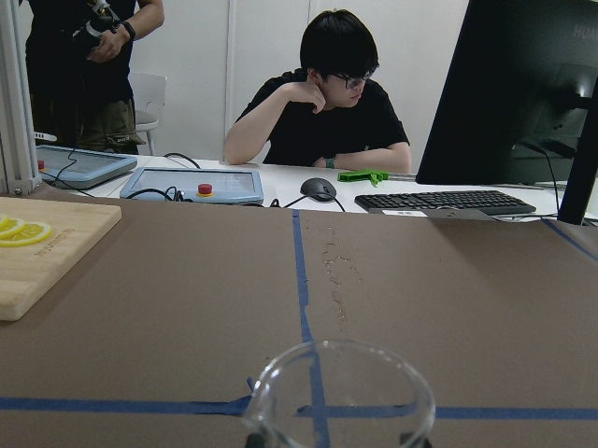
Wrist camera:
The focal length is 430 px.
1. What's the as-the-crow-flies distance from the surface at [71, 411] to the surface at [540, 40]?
Roughly 0.759 m.
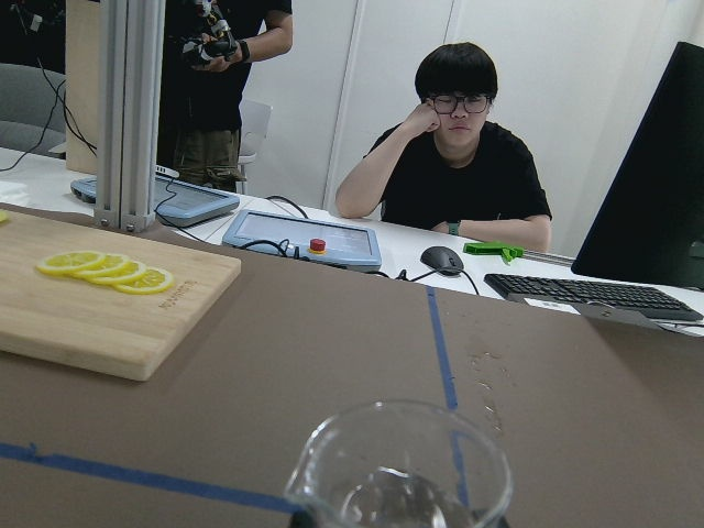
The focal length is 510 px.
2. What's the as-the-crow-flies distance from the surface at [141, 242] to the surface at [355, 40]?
Roughly 2.026 m.
